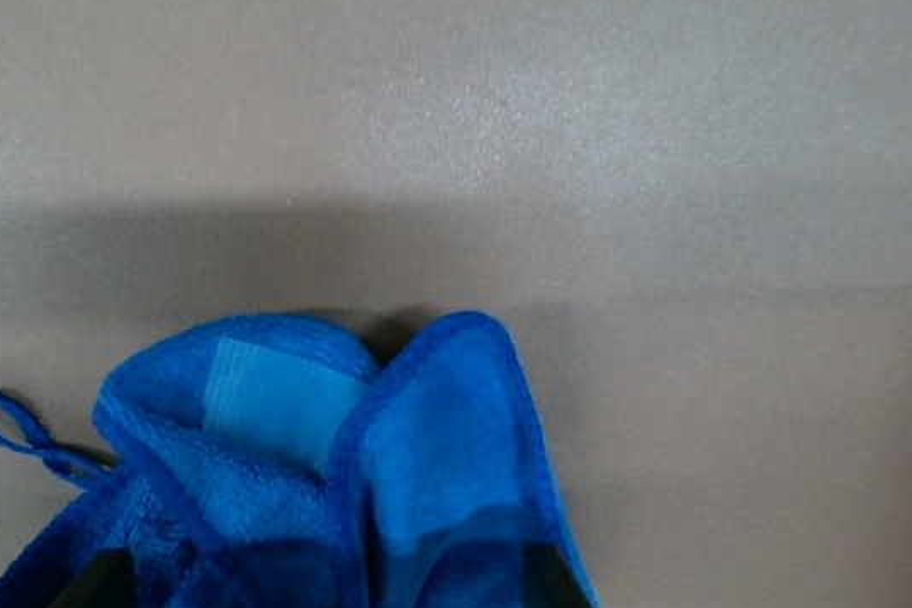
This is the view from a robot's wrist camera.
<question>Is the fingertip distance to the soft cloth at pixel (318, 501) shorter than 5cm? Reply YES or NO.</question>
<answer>YES</answer>
